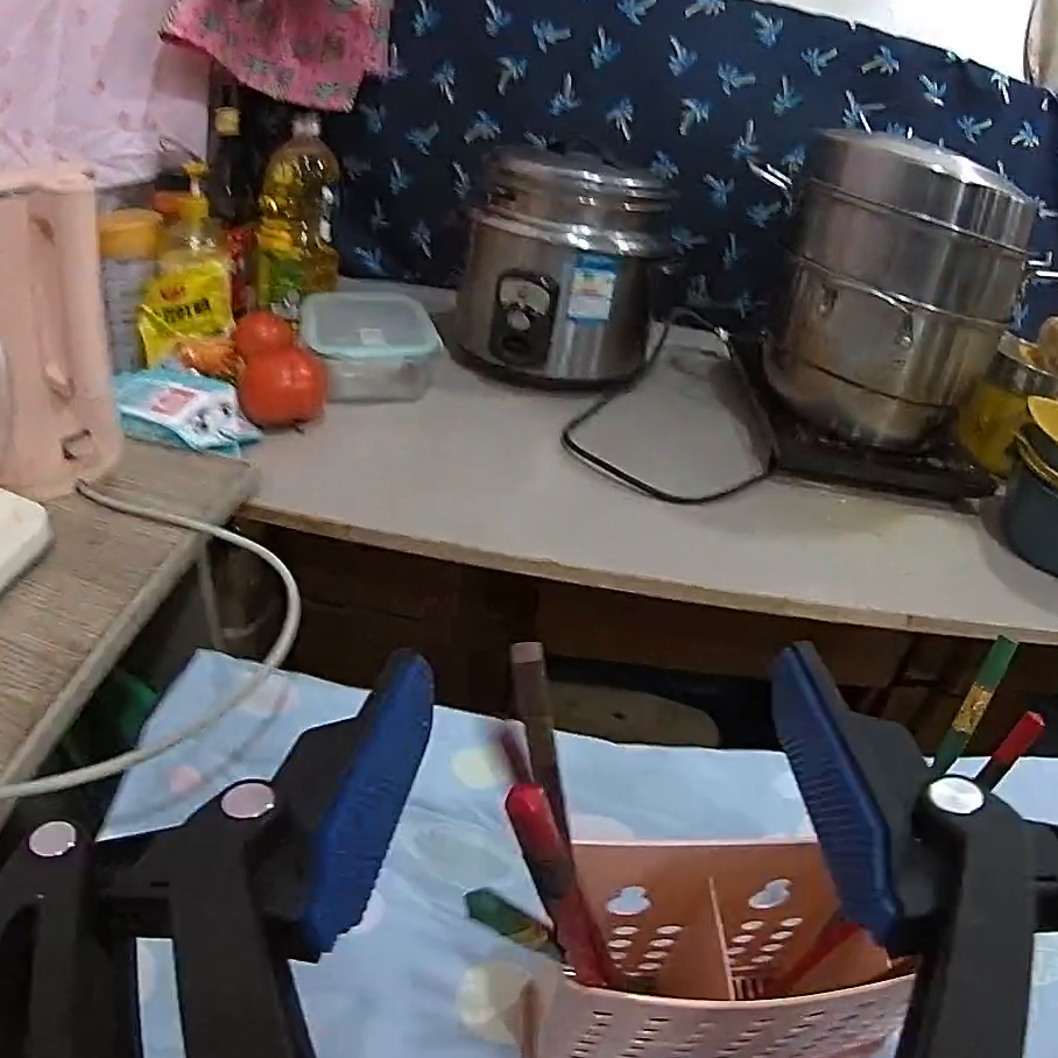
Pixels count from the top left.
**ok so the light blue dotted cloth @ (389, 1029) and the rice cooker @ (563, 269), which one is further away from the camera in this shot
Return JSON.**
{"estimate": "rice cooker"}

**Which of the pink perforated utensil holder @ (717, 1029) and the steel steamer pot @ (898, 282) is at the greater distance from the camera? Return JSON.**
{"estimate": "steel steamer pot"}

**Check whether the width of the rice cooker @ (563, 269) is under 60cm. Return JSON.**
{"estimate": true}

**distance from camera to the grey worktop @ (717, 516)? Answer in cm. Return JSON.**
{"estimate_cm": 65.9}

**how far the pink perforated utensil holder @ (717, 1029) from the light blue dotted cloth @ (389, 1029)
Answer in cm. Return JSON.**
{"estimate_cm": 16.6}

